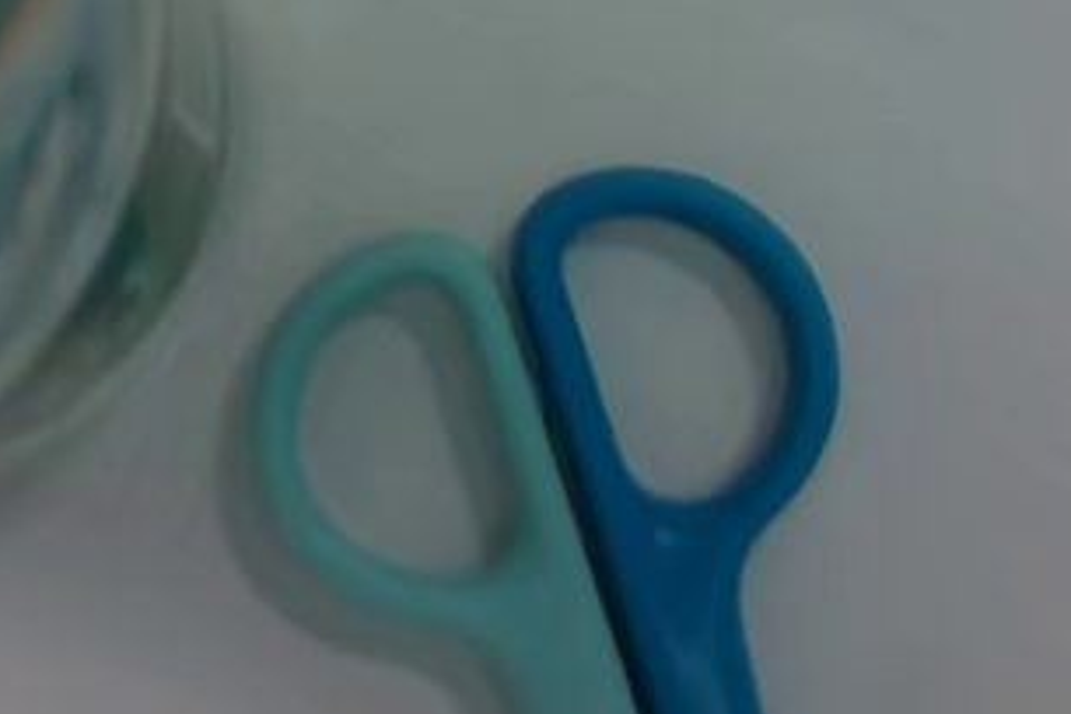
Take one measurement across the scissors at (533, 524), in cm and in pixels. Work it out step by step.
Real span ≈ 4.4 cm
Opposite edges: (278, 524), (768, 524)
Span in pixels = 768 − 278 = 490 px
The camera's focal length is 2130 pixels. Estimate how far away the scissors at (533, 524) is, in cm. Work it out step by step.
Depth = focal length × real span ÷ span in pixels = 2130 × 4.4 ÷ 490 = 19.1 cm
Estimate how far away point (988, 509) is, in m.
0.196
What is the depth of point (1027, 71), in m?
0.201
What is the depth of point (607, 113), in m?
0.203
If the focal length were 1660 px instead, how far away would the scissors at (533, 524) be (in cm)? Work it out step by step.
Depth = focal length × real span ÷ span in pixels = 1660 × 4.4 ÷ 490 = 14.9 cm
